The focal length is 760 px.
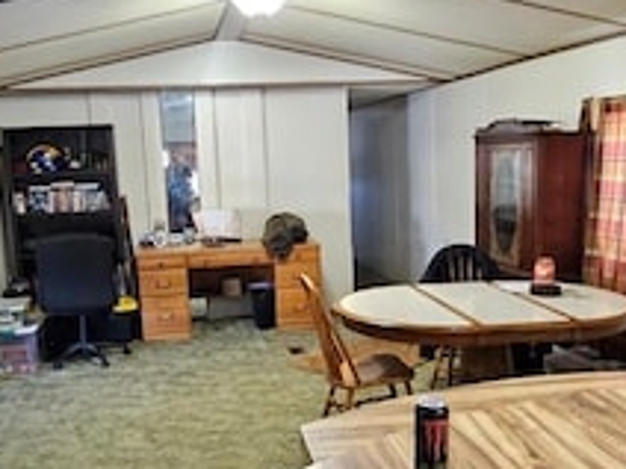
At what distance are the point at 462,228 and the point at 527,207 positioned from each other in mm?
1696

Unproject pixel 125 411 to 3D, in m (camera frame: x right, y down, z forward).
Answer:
(-1.07, 1.02, 4.28)

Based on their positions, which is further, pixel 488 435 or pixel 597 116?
pixel 597 116

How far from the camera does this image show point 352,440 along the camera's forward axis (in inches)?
69.8

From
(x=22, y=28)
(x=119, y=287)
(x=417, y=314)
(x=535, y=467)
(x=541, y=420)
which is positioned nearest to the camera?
(x=535, y=467)

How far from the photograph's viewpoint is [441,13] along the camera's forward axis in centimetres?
426

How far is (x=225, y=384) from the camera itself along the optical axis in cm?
473

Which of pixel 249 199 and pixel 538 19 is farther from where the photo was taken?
pixel 249 199

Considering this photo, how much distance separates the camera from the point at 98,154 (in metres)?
6.26

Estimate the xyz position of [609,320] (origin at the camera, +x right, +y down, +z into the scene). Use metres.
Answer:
(1.23, 0.36, 3.12)

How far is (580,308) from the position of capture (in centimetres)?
332

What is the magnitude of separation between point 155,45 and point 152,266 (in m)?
1.66

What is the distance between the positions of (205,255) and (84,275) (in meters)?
1.07

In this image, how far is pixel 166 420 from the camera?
13.5 feet

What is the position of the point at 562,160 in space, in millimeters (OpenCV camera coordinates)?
(1416, -412, 4337)

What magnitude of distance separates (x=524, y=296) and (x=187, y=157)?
3.59m

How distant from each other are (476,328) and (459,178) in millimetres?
3392

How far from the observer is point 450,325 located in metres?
3.06

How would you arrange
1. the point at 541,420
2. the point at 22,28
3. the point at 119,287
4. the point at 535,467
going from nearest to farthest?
1. the point at 535,467
2. the point at 541,420
3. the point at 22,28
4. the point at 119,287

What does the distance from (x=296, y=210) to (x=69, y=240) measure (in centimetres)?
214

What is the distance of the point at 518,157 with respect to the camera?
4471 mm

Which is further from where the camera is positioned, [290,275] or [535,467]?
[290,275]

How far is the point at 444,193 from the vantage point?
6.59 meters
